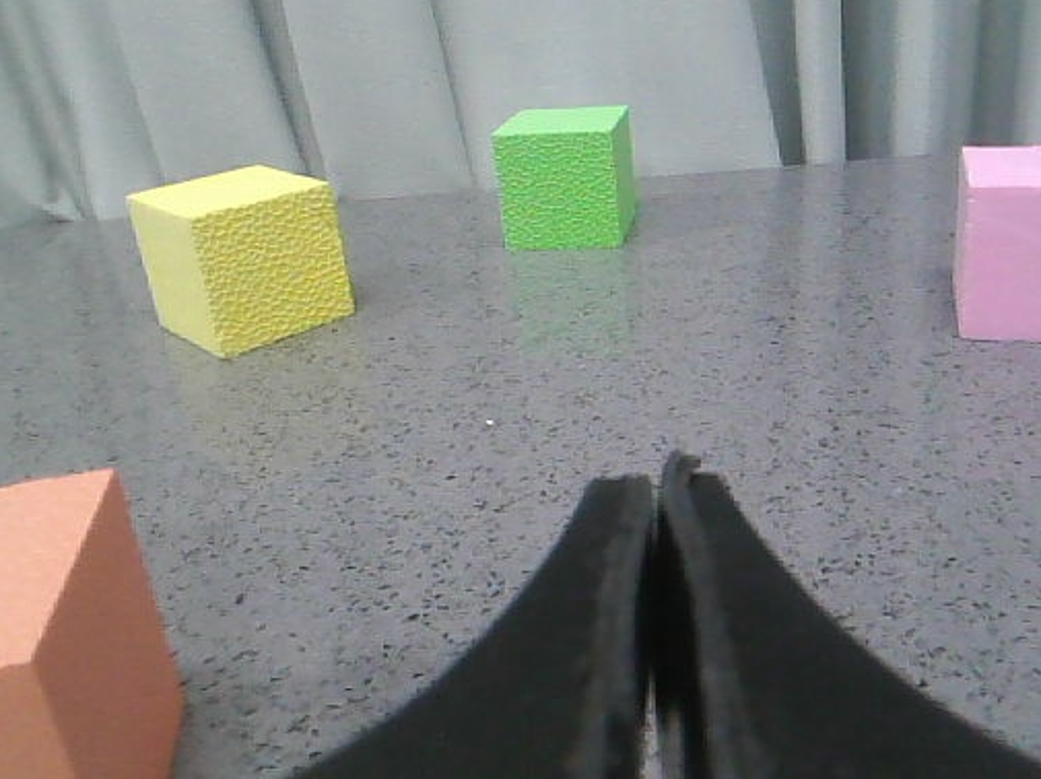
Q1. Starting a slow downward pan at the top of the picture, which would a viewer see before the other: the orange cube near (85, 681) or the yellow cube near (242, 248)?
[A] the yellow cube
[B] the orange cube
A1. [A] the yellow cube

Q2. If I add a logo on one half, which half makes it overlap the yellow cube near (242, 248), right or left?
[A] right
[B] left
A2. [B] left

